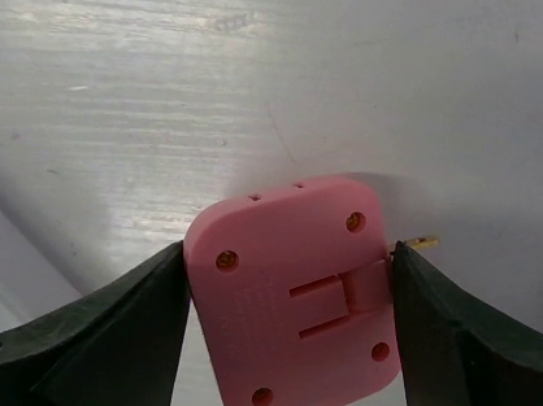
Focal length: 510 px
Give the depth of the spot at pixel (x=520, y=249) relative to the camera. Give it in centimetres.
approx. 16.2 cm

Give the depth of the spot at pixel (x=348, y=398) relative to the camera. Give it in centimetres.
approx. 14.8 cm

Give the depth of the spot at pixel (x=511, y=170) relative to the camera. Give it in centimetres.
approx. 15.6 cm

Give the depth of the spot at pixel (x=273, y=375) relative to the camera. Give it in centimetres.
approx. 14.2 cm

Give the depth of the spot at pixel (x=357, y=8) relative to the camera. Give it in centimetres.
approx. 15.2 cm

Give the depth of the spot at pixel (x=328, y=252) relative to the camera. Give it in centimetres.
approx. 13.9 cm

